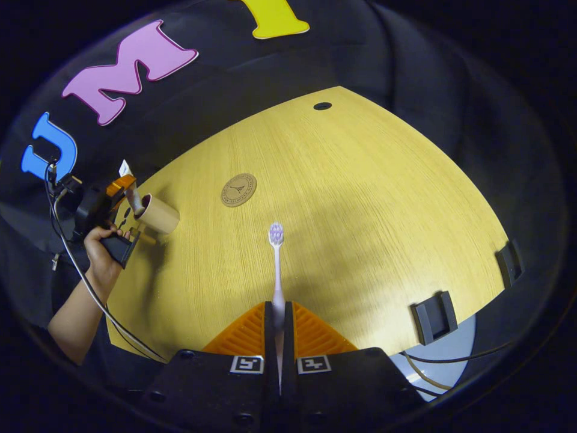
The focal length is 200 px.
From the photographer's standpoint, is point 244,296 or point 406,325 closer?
point 406,325

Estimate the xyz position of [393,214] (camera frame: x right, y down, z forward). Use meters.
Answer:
(0.170, -0.005, 0.278)

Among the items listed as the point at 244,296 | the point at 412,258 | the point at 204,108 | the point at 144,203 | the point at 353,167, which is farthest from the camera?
the point at 204,108

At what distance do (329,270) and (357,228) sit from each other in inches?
3.36

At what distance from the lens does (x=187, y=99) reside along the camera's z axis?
0.413 m

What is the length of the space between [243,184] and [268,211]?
115mm

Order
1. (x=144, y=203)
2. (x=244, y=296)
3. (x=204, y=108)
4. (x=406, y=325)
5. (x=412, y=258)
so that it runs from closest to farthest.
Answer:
(x=406, y=325), (x=412, y=258), (x=244, y=296), (x=144, y=203), (x=204, y=108)

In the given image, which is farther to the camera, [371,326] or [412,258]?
[412,258]

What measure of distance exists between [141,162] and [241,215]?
1.801 ft

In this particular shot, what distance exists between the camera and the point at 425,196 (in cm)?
26.9

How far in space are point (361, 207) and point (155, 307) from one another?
20.57 inches

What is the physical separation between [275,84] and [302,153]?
31.9 centimetres

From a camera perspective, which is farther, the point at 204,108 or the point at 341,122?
the point at 204,108

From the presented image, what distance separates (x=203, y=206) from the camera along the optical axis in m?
0.444

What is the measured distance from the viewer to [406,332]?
0.185 m

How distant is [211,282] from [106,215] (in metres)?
0.260

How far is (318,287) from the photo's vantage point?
0.265 meters

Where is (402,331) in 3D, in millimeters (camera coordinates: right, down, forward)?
(167, 179, 188)

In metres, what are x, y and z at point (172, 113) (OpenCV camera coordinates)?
(-0.345, -0.368, 0.434)

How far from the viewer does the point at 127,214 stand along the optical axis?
615 millimetres

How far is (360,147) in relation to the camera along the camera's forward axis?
0.365 meters

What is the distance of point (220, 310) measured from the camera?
29.4cm

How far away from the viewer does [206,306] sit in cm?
30.6
